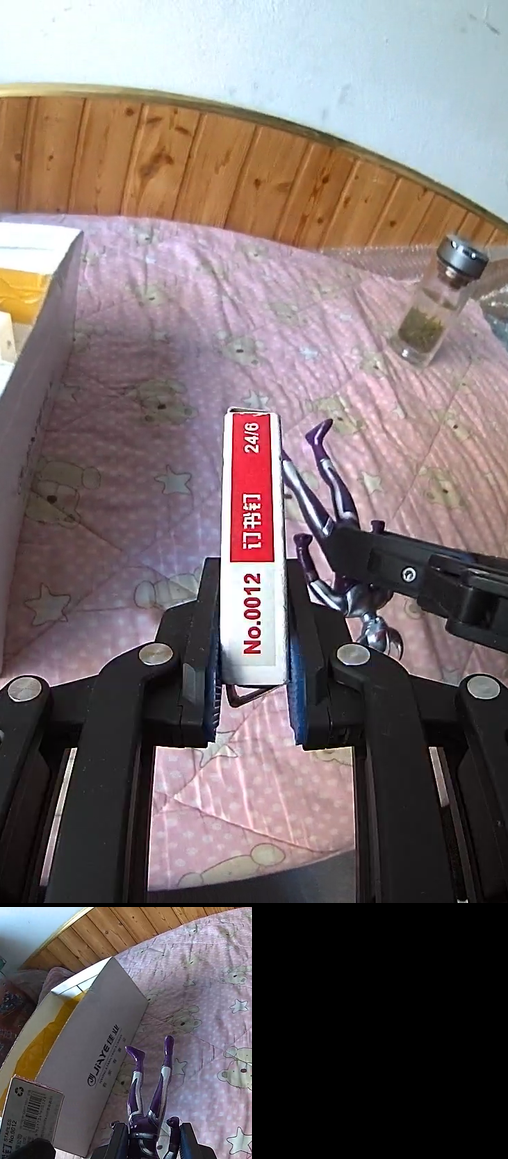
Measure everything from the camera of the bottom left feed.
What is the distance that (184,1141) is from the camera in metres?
0.09

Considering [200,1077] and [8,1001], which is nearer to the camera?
[200,1077]

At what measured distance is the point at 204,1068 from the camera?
0.787 feet

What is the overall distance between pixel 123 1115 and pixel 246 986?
266mm

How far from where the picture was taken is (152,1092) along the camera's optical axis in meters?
0.26

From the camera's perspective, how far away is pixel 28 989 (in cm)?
101.2

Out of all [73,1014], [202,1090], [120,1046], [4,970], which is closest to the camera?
[202,1090]

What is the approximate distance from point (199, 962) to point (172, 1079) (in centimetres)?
26.8

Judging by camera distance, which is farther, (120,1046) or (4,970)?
(4,970)

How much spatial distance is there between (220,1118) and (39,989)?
1.02 meters

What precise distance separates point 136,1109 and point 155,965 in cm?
44.8

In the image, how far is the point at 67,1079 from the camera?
25.6cm

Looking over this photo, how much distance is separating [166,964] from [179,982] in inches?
4.15

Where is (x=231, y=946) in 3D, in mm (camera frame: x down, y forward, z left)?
(-190, 374, -207)

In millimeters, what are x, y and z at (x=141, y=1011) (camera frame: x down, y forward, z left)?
(-39, 389, -28)

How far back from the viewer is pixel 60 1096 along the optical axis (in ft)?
0.43

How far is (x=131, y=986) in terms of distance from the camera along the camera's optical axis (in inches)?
14.92

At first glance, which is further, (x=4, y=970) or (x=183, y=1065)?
(x=4, y=970)

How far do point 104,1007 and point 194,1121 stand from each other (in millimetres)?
207

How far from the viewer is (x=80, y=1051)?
0.28 metres

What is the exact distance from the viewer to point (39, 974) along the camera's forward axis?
37.43 inches

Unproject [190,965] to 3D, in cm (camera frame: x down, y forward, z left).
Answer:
(-14.7, 41.7, -13.0)

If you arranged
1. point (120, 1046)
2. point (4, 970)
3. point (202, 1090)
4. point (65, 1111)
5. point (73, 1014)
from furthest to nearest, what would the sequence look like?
point (4, 970), point (120, 1046), point (73, 1014), point (65, 1111), point (202, 1090)
